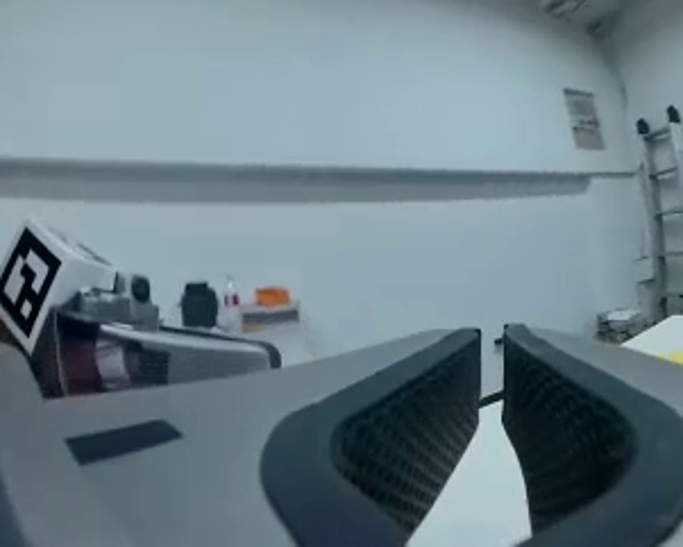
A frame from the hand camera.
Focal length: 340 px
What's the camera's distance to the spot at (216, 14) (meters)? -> ~1.544m
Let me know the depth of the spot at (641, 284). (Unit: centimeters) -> ~227.3cm
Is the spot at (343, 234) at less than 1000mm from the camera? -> no
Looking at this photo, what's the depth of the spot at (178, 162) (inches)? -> ~62.4in
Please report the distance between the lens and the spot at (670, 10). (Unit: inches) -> ~54.9in
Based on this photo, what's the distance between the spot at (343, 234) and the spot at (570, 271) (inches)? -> ~63.5in
